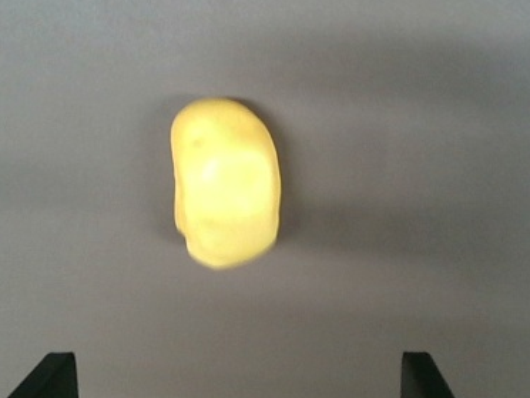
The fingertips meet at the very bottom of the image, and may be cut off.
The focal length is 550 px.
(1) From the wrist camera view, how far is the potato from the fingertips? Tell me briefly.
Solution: Around 115 mm to the potato.
